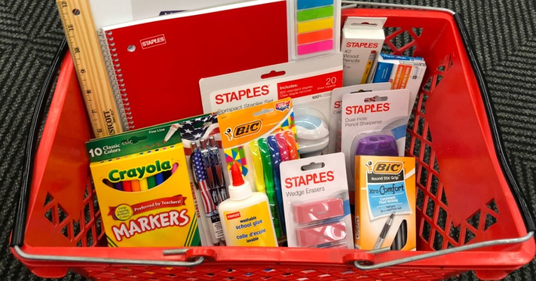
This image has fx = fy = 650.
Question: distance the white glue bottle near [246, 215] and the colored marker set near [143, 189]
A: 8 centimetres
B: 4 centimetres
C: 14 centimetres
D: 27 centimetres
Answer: C: 14 centimetres

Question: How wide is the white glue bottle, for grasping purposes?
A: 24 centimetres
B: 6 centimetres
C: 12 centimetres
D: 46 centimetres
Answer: B: 6 centimetres

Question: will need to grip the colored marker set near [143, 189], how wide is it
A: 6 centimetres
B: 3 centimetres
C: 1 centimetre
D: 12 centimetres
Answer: D: 12 centimetres

